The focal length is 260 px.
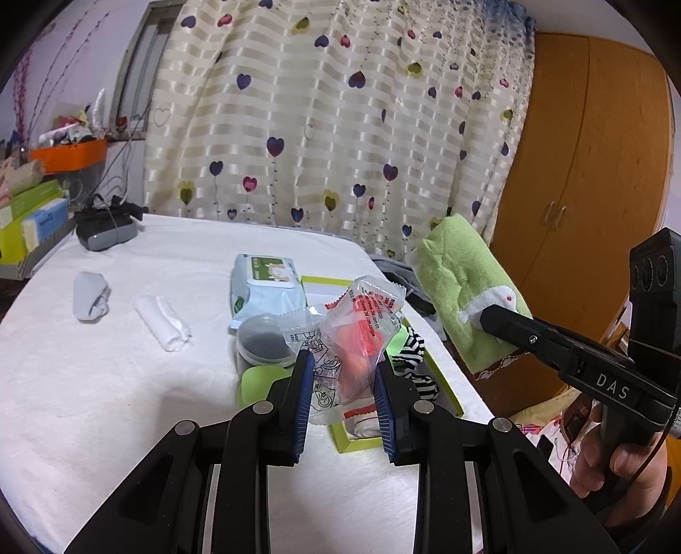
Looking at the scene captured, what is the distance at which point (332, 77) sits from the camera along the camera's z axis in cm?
59.5

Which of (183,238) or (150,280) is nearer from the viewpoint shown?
(150,280)

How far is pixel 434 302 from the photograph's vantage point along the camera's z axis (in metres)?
0.18

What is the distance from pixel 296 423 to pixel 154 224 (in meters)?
0.62

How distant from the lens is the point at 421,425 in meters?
0.07

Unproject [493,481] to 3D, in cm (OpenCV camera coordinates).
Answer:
(4.1, 5.1, 4.7)

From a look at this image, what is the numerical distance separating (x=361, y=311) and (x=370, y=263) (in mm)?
526

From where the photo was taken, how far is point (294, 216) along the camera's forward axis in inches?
31.45

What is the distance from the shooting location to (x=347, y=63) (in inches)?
22.98

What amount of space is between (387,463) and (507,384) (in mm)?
929

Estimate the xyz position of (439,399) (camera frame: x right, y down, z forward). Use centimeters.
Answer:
(12.4, 13.9, 29.1)

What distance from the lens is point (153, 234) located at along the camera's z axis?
46.2cm

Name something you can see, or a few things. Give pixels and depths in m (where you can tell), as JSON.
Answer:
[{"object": "round lidded jar", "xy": [264, 341], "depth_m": 0.253}, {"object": "rolled white cloth", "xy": [164, 322], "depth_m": 0.266}, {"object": "dark headset", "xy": [107, 228]}, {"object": "orange bin", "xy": [70, 156]}, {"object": "rolled grey sock", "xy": [90, 296]}, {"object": "towel", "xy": [464, 290], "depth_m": 0.161}]

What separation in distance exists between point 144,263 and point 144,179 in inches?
13.21

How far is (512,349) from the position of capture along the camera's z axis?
0.14 meters

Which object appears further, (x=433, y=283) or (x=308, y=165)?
(x=308, y=165)

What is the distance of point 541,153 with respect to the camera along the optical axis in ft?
2.29

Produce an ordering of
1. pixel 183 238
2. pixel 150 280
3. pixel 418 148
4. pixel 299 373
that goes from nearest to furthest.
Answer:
pixel 299 373, pixel 150 280, pixel 183 238, pixel 418 148
